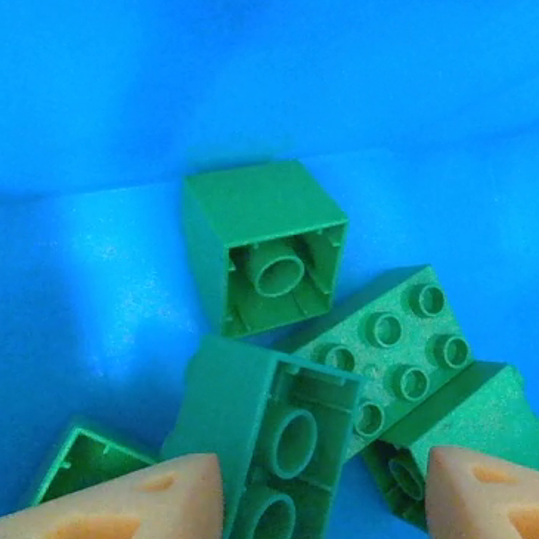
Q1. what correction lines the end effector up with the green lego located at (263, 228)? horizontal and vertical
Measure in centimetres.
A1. 1.3 cm to the left, 2.2 cm up

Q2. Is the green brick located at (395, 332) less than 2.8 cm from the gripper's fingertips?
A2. no

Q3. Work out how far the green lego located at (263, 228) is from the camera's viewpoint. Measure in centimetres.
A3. 13.1 cm

